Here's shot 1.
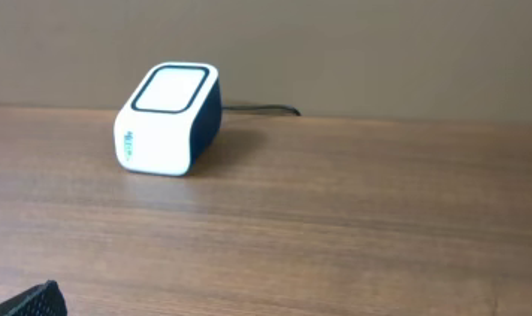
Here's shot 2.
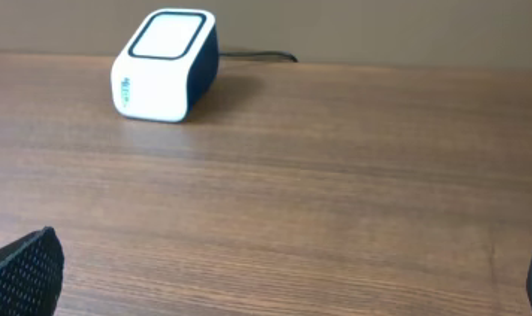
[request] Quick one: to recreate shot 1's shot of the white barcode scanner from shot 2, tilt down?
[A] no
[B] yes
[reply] A
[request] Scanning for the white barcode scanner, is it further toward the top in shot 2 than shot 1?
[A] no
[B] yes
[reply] B
